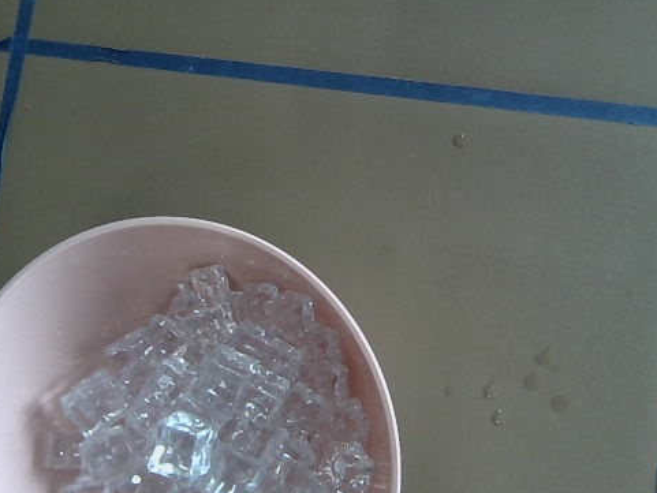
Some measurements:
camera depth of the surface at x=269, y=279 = 315 mm
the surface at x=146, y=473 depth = 319 mm
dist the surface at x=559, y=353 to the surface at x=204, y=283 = 189 mm
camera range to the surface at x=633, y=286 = 326 mm
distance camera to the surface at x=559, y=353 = 330 mm
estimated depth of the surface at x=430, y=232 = 345 mm
